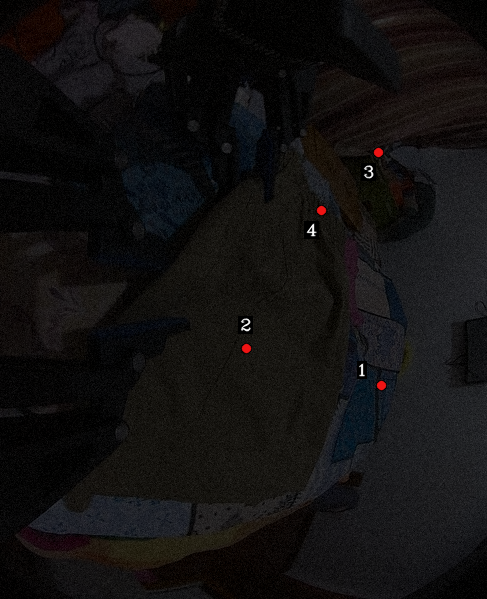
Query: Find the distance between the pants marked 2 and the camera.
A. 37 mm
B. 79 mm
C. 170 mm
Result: C.
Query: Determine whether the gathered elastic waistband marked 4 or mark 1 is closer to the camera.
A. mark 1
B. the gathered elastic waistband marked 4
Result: B.
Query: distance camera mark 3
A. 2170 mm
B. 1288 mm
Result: B.
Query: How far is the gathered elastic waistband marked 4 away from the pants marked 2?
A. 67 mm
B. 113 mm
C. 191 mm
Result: C.
